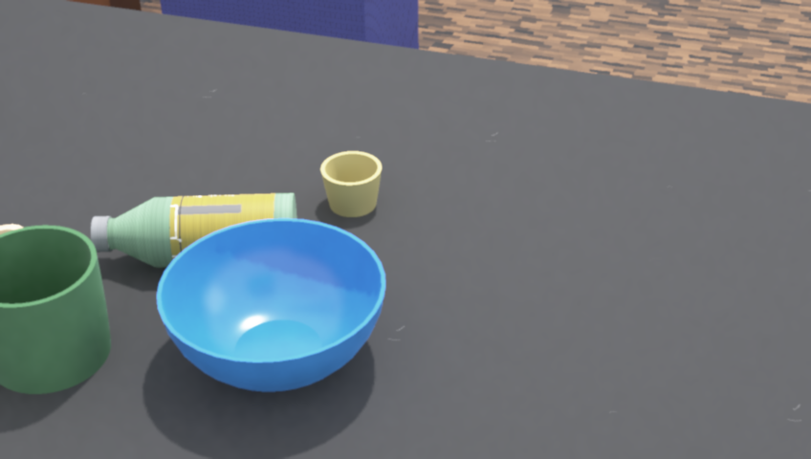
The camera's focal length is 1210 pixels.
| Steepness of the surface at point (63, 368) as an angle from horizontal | 87° |
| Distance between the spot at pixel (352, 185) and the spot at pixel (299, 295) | 0.128 meters |
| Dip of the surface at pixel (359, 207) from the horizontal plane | 80° |
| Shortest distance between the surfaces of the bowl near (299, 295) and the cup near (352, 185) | 0.097 meters |
